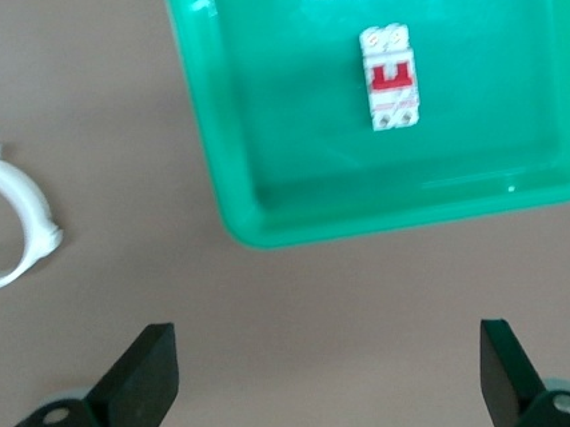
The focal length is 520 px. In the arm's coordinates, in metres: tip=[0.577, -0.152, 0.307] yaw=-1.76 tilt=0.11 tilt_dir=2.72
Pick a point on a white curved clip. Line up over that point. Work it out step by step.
White curved clip: at (43, 236)
Going straight down, the gripper lands at: (355, 132)
Gap right in the image ≈ -0.285 m
Gap up in the image ≈ -0.090 m
Image right, in the arm's axes = (cos(yaw), sin(yaw)) = (cos(-1.76), sin(-1.76)) = (-0.188, -0.982)
Image up, in the arm's axes = (-sin(yaw), cos(yaw)) = (0.982, -0.188)
Move = gap right * image right + gap up * image up = -0.285 * (-0.188, -0.982) + (-0.090) * (0.982, -0.188) = (-0.035, 0.297) m
Target = tip + move = (0.577, -0.152) + (-0.035, 0.297) = (0.542, 0.145) m
Distance to move = sqrt((-0.035)^2 + 0.297^2) = 0.299 m
Lined up to begin with (within 0.02 m)? 0.299 >= 0.02, so no
